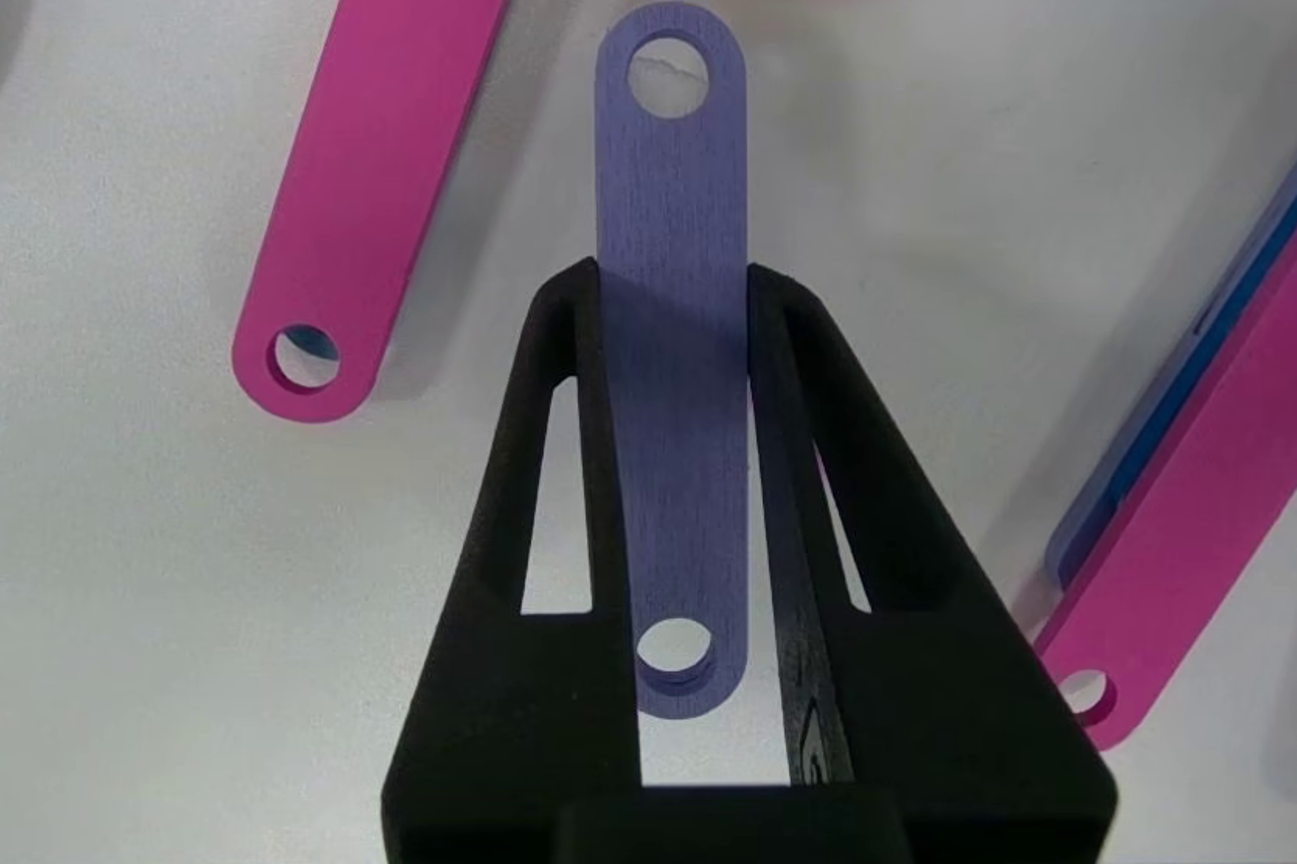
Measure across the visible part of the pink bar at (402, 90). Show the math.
Actual size: about 2.0 cm
Edge pixels: (319, 61), (469, 113)
Size in the image = sqrt((469 - 319)^2 + (113 - 61)^2) = 159 px
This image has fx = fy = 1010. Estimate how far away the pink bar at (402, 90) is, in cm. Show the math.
Depth = focal length * actual size / size in the image = 1010 * 2.0 / 159 = 12.7 cm
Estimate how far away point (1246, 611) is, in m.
0.161
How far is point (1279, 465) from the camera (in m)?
0.143
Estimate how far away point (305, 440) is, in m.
0.149
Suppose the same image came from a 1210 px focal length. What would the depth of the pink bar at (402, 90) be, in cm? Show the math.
Depth = focal length * actual size / size in the image = 1210 * 2.0 / 159 = 15.2 cm
